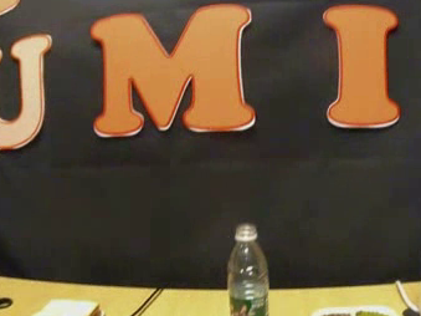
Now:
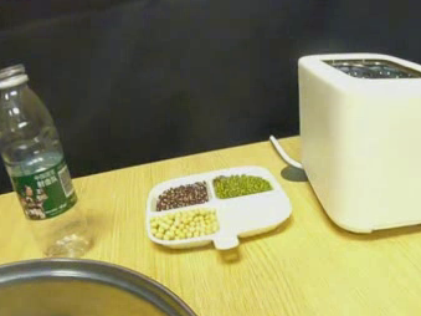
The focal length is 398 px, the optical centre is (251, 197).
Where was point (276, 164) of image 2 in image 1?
[400, 306]
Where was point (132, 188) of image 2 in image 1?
[296, 307]
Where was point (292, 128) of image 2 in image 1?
[413, 277]
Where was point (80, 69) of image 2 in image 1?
[261, 205]
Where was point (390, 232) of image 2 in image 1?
out of view
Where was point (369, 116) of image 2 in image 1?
out of view
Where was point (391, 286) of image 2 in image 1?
out of view
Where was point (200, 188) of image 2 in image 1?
out of view
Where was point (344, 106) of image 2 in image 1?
out of view
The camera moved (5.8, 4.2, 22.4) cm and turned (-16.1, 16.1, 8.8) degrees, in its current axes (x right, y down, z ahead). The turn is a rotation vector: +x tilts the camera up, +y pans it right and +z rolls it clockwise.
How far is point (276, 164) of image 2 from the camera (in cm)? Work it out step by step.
Match in image 1: (400, 306)
Lens distortion: too large to triangulate
Depth by eye ≈ 57.4 cm
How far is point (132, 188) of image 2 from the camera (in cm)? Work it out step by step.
Match in image 1: (296, 307)
Lens distortion: too large to triangulate
Depth by eye ≈ 55.6 cm
